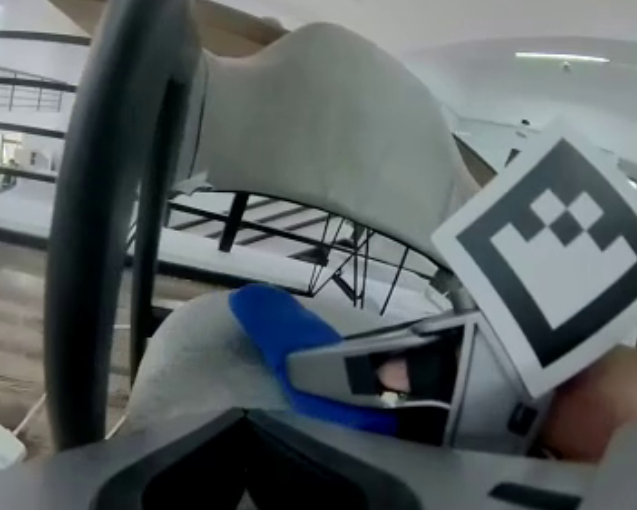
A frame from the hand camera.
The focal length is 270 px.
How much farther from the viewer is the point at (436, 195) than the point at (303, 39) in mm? 131 millimetres.
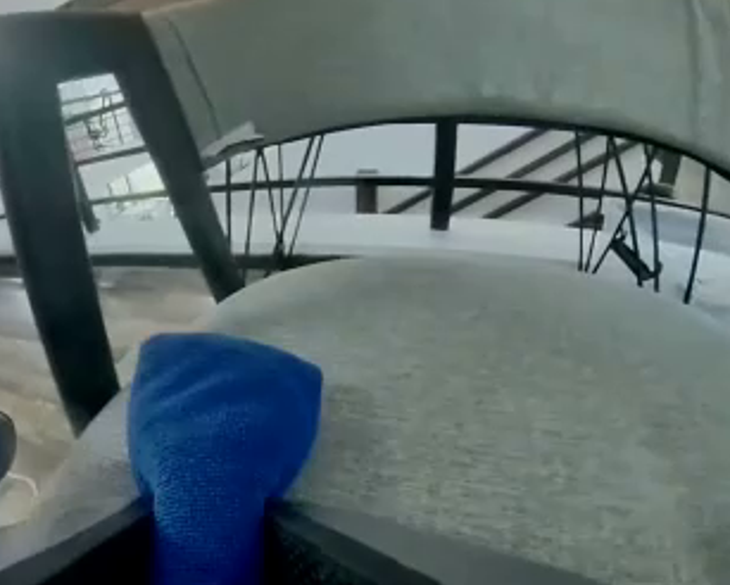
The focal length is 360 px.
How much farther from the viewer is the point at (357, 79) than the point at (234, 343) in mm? 176 millimetres.
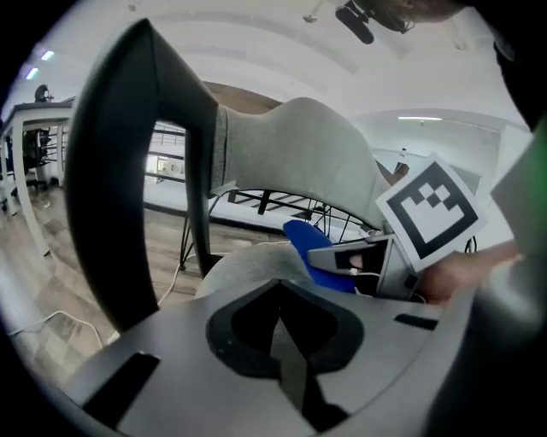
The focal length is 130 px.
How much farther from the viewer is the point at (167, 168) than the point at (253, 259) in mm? 654 millimetres.
